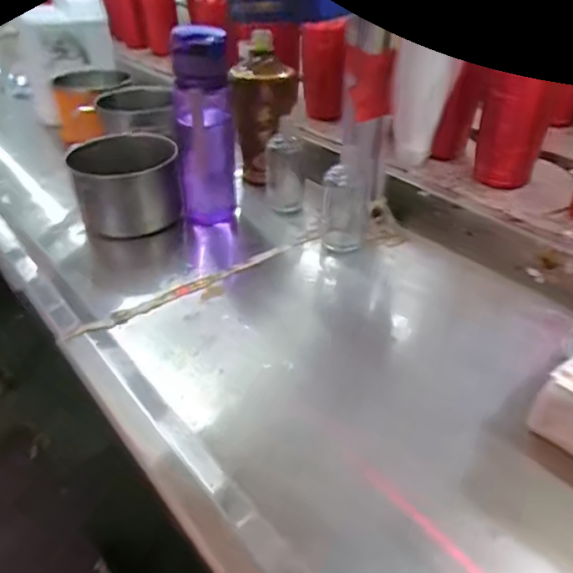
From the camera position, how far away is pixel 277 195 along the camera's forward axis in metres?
0.706

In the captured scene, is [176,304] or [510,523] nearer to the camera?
[510,523]

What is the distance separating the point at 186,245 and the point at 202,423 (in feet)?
1.013

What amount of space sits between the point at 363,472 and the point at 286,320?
12.27 inches

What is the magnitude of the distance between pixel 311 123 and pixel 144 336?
535 mm

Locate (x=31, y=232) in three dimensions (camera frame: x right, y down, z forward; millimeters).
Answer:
(-560, -118, 1135)

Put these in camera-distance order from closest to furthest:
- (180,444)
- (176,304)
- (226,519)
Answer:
(226,519) → (180,444) → (176,304)

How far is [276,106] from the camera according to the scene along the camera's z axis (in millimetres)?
703

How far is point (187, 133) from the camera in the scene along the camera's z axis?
0.584 meters

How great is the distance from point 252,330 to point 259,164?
0.861 feet

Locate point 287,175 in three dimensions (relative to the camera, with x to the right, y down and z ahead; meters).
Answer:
(0.002, -0.148, 0.692)

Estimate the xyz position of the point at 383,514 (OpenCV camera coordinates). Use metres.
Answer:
(0.062, 0.146, 0.332)

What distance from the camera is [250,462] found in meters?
0.634

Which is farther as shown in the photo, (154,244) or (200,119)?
(154,244)

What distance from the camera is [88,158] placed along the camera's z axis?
24.97 inches

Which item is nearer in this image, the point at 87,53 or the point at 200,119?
the point at 200,119

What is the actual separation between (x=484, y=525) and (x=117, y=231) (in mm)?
492

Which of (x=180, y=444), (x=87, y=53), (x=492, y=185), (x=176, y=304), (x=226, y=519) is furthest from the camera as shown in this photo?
(x=87, y=53)

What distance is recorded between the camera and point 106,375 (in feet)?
1.440

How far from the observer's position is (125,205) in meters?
0.613

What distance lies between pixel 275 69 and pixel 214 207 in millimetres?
224

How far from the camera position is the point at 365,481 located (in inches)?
13.02

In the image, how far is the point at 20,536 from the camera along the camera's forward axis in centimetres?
79.0
